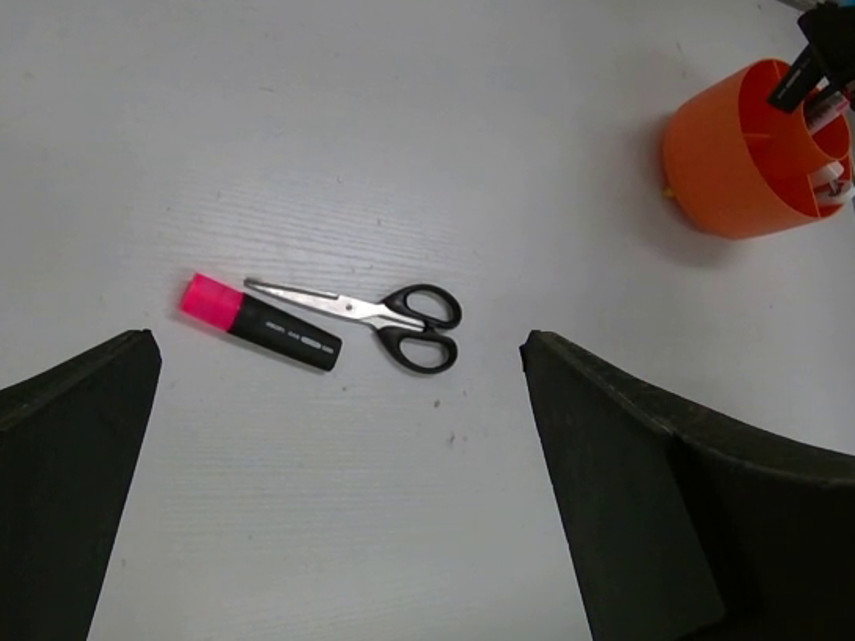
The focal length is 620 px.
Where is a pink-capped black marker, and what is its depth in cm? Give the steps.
Position in the image: (236, 313)
Opposite edges: (185, 291), (336, 358)
Size in pixels = √((336 - 185)² + (358 - 291)²) = 165 px
Real size ≈ 10.4 cm
Depth = focal length · real size / size in pixels = 620 · 10.4 / 165 = 39.1 cm
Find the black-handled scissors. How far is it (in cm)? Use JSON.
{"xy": [399, 322], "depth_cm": 43.1}
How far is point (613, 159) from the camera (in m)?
0.562
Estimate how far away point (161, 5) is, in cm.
41.6
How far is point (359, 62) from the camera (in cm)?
47.2
